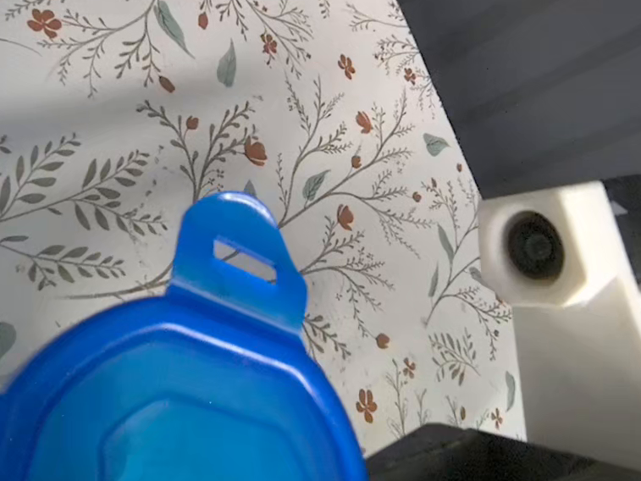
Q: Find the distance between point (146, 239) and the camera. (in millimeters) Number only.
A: 261
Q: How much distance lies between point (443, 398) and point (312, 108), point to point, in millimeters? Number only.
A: 194
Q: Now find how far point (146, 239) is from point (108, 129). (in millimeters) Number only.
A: 52
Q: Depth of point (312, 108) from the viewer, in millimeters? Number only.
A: 364
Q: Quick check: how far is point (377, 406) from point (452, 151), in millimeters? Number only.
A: 214
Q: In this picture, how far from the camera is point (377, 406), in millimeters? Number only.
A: 343
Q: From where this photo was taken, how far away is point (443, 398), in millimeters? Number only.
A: 387
